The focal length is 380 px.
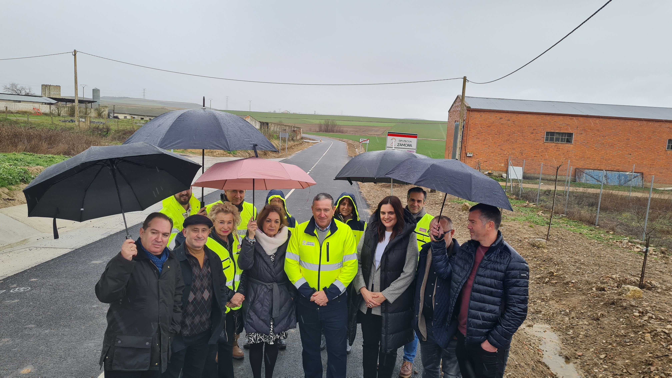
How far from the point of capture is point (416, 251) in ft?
11.0

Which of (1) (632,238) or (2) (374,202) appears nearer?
(1) (632,238)

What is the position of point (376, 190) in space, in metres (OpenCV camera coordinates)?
(2.04, 0.09, 18.84)

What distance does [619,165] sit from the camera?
26.8m

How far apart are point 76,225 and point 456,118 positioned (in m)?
26.9

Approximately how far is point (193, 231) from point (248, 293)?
83cm

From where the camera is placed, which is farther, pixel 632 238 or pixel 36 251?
pixel 632 238

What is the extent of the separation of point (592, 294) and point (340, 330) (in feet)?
15.9

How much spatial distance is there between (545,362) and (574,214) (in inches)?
382

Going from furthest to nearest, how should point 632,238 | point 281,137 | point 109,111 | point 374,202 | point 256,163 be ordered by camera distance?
point 109,111
point 281,137
point 374,202
point 632,238
point 256,163

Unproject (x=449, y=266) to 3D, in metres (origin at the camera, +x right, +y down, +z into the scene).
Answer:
(0.93, 0.63, 3.08)

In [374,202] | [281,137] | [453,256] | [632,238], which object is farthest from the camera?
[281,137]

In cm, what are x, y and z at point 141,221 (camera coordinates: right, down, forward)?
(-523, 86, 1012)

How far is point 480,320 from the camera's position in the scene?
9.26ft

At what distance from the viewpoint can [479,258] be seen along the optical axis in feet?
9.70

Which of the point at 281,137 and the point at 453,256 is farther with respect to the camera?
the point at 281,137

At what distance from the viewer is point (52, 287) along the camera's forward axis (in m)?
5.59

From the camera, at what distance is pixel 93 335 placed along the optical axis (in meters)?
4.34

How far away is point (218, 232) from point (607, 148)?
31.4m

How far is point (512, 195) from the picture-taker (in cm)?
1848

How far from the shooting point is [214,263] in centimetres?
311

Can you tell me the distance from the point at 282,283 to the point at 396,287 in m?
1.02

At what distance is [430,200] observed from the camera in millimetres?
16094
